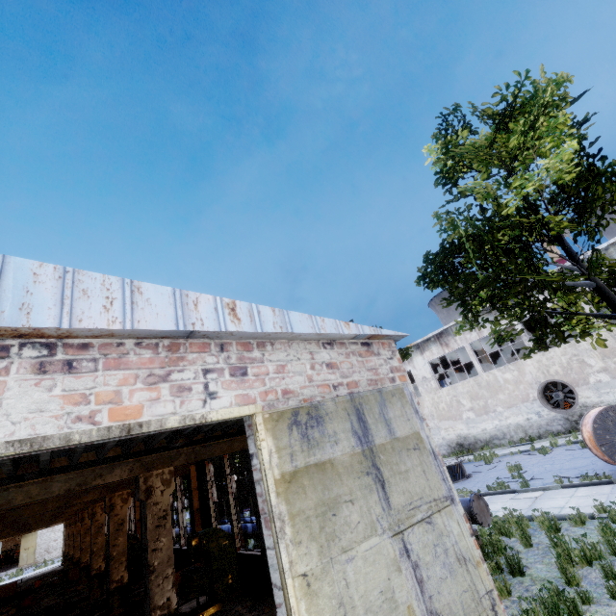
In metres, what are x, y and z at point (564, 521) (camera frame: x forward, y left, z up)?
(8.28, -6.90, -5.73)

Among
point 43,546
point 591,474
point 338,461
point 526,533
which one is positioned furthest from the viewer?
point 43,546

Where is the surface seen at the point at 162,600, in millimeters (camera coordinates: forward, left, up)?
(6898, 3266, -6543)

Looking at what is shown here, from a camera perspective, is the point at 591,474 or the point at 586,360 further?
the point at 586,360

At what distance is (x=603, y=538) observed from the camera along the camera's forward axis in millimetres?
6262

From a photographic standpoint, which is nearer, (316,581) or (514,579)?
(316,581)

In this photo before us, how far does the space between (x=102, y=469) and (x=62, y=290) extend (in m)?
6.43

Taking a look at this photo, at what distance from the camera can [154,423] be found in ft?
10.5

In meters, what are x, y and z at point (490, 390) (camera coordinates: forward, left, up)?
(24.25, -14.36, -6.48)

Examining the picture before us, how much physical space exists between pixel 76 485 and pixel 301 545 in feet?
21.7

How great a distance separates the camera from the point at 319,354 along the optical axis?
16.6ft

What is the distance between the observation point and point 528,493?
11.3 m

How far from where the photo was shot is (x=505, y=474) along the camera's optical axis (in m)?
15.0

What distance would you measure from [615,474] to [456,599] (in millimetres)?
11273

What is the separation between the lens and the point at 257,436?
372 cm

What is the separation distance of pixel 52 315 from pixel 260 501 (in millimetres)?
2997

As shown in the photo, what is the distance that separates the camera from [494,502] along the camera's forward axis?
11.5 metres

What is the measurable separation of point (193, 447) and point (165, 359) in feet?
20.8

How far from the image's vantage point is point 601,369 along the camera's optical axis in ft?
63.7

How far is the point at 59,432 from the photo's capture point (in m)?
2.74

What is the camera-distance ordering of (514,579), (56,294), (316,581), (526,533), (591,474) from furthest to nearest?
(591,474)
(526,533)
(514,579)
(316,581)
(56,294)

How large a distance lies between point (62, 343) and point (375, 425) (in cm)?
398

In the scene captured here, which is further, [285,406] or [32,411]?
[285,406]
